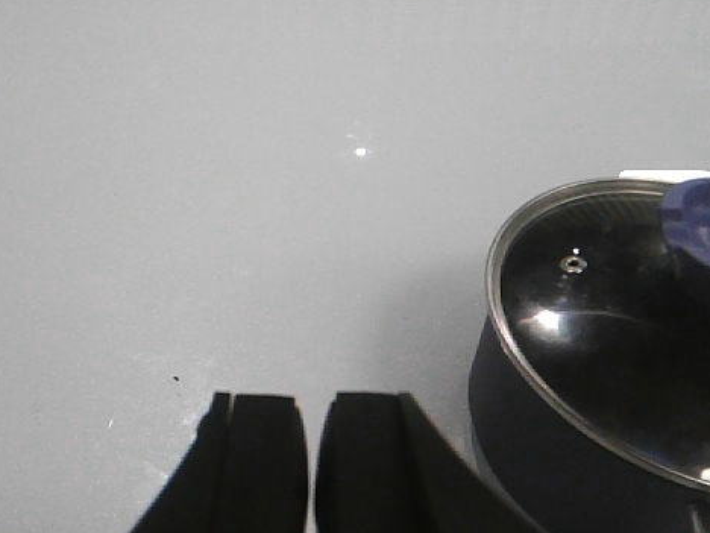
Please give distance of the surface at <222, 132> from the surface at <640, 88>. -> About 34.1 centimeters
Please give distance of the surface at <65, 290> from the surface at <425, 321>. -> About 20.8 centimeters
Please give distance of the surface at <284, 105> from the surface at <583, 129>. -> About 22.7 centimeters
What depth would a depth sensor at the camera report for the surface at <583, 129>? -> About 57.6 centimeters
